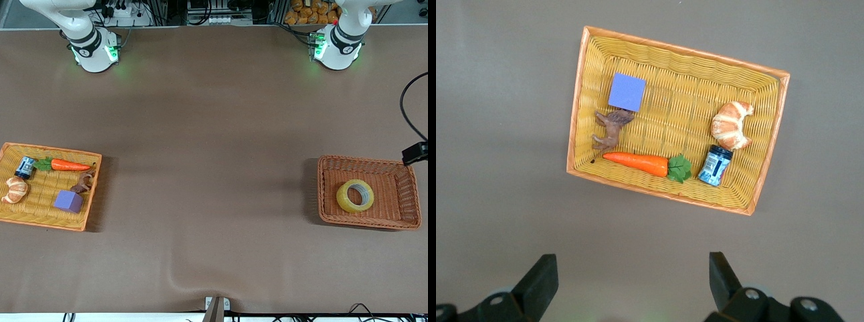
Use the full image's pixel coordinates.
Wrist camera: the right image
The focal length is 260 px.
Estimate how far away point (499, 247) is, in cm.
62.1
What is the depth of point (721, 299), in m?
0.122
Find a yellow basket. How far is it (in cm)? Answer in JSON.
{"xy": [584, 100], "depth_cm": 50.6}
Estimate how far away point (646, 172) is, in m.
0.559
